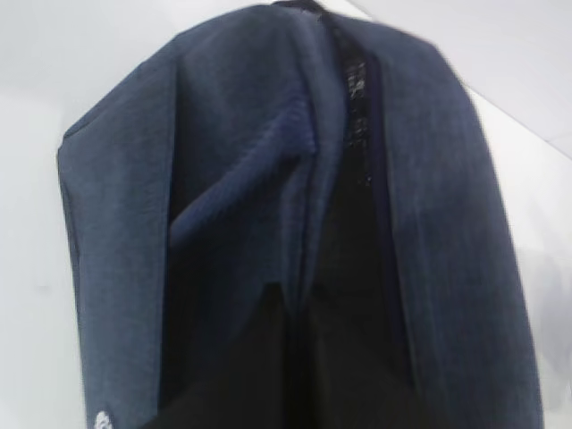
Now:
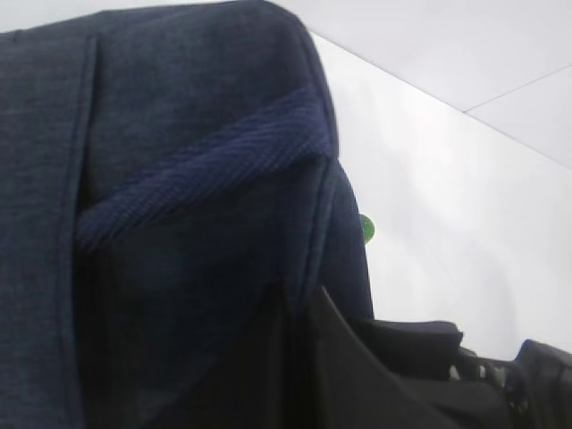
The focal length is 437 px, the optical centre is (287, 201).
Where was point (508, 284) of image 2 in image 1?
out of view
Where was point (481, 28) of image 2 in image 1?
out of view
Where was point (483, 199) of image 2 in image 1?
out of view
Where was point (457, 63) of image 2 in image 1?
out of view
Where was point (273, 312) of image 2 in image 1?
on the gripper
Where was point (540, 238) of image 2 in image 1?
out of view
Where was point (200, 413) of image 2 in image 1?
on the gripper
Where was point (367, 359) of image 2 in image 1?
on the gripper
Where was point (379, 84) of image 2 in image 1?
[497, 109]
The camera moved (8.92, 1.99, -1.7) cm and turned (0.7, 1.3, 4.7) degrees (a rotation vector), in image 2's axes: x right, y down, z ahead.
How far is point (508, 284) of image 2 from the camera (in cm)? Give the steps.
Same point in image 1: out of view, so can't triangulate
Estimated depth: about 49.5 cm
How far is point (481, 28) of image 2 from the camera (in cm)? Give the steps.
Same point in image 1: out of view, so can't triangulate
Estimated depth: about 38.6 cm
